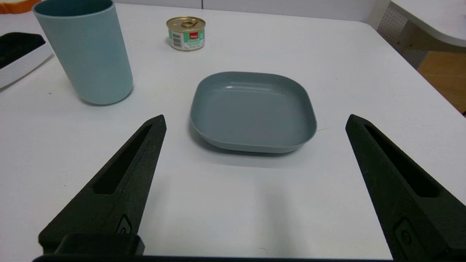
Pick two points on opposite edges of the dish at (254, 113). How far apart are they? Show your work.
True span ~ 13.9 cm
Opposite edges: (191, 108), (315, 116)
Span in the image = sqrt((315 - 191)**2 + (116 - 108)**2) = 124 px
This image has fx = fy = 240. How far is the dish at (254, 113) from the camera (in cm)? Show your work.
Depth = focal length * true span / span in the image = 240 * 13.9 / 124 = 26.9 cm
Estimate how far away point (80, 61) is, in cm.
24.4
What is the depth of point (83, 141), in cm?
24.7
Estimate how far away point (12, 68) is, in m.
0.31
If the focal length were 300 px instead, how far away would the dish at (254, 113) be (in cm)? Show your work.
Depth = focal length * true span / span in the image = 300 * 13.9 / 124 = 33.6 cm
